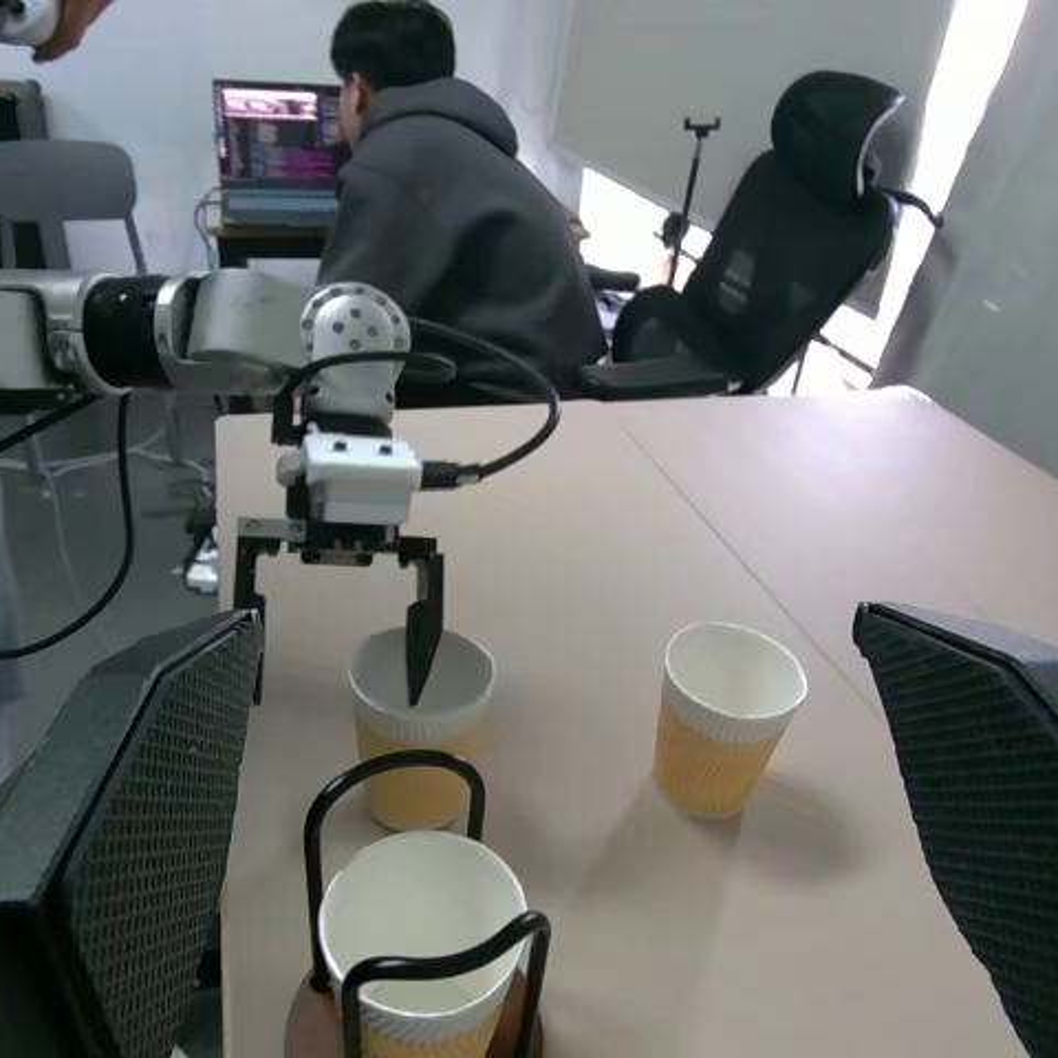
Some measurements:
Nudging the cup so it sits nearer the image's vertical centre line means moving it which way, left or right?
left

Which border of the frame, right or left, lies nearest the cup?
right

